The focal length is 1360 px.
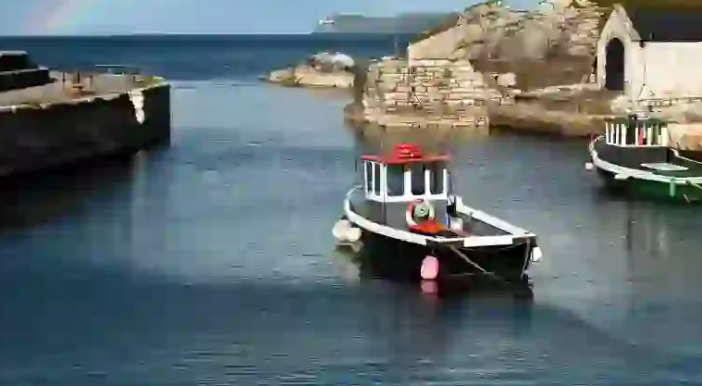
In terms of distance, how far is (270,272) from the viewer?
114 ft

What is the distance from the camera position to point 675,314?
99.4 feet

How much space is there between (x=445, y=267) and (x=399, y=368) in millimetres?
7013

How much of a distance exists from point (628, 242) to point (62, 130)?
1067 inches

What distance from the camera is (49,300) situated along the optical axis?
3191cm

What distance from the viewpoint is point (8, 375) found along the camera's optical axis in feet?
82.8

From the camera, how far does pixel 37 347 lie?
27.4 meters

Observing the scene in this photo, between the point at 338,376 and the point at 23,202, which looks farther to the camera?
the point at 23,202

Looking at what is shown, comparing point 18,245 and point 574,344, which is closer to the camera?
point 574,344

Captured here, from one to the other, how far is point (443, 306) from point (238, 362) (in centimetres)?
626

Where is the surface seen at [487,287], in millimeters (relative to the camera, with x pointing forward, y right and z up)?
(32214, 3237, -2230)

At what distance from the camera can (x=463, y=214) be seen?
36.3 meters

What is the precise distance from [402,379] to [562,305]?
722 centimetres

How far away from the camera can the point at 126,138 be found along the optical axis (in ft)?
216

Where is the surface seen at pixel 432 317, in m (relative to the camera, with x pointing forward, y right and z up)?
(29.51, 1.76, -2.70)

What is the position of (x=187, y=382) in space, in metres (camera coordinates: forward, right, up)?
(24.56, -2.93, -3.40)

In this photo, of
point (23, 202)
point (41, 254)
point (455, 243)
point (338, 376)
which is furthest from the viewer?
point (23, 202)

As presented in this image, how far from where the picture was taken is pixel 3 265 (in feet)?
119

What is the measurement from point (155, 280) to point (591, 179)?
2545 centimetres

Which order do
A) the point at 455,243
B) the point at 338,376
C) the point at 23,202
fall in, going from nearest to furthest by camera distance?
the point at 338,376
the point at 455,243
the point at 23,202

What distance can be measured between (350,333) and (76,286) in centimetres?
860

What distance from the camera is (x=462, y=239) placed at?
3198 cm
